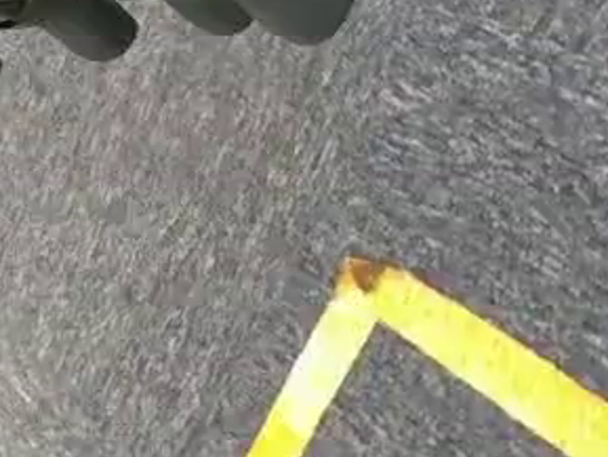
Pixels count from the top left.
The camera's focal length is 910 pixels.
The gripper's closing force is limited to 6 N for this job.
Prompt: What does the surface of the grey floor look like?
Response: It has a mottled, streaky texture of lighter and darker grey flecks.

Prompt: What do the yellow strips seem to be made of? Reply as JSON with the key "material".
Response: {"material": "tape"}

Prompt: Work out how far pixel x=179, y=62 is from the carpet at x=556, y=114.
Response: Approx. 32.1 centimeters.

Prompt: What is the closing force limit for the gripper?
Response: 6 N

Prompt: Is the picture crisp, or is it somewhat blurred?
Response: It is somewhat blurred, with fine detail smeared.

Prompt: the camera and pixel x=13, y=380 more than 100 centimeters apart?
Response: No.

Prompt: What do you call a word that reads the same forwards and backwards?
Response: A palindrome

